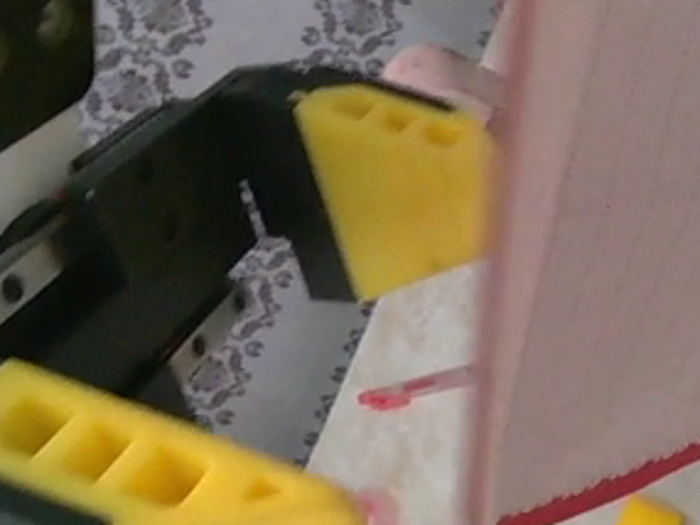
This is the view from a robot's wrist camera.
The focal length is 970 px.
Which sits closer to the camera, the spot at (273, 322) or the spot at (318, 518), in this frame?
the spot at (318, 518)
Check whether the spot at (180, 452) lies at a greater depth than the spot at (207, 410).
no
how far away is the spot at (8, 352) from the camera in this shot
8.0 inches
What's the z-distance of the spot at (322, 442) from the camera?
28.0 inches
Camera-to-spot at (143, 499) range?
5.8 inches
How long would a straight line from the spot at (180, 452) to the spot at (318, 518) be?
0.9 inches
